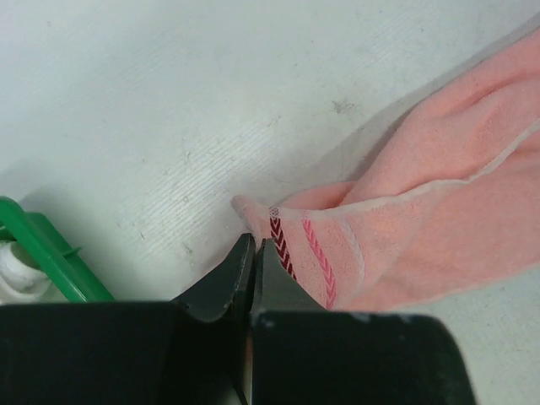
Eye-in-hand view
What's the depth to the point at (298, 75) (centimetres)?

It's 30.2cm away.

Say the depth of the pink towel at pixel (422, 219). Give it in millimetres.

The pink towel at pixel (422, 219) sits about 279mm away.

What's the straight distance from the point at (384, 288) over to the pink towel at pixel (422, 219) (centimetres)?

About 7.4cm apart.

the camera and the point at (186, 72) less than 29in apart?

yes

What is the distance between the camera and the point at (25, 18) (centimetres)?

The point at (25, 18) sits about 27.7cm away.

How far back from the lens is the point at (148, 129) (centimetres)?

Roughly 29.2cm from the viewpoint.

